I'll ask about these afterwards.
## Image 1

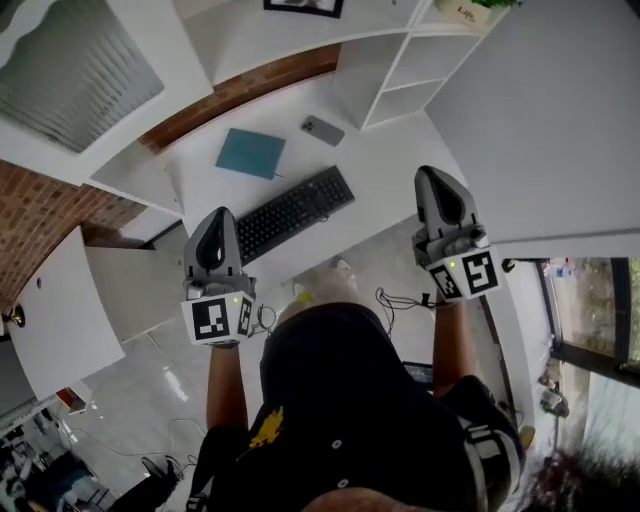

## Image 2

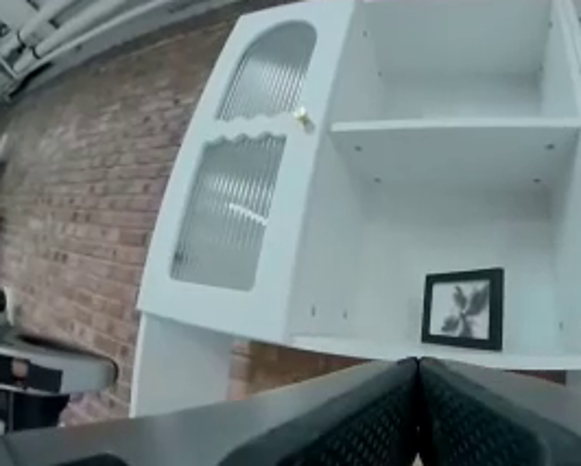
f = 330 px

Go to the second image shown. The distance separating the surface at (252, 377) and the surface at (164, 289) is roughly 36.5 centimetres.
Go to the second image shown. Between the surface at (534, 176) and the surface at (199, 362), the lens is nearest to the surface at (534, 176).
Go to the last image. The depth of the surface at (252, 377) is 80.7 centimetres.
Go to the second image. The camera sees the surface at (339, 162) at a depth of 54.6 centimetres.
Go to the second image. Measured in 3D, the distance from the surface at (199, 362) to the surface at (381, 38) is 77.3 centimetres.
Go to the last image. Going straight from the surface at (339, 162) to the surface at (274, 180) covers 11.5 centimetres.
